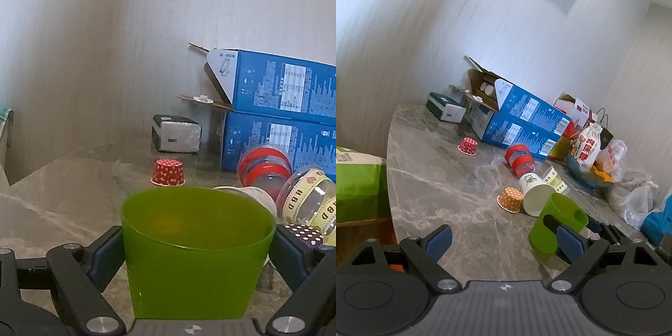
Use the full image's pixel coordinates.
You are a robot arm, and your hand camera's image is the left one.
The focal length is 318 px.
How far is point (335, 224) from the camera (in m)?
0.26
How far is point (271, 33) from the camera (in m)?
0.73
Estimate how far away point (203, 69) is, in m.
0.76
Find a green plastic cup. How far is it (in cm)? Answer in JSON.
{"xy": [195, 251], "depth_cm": 10.6}
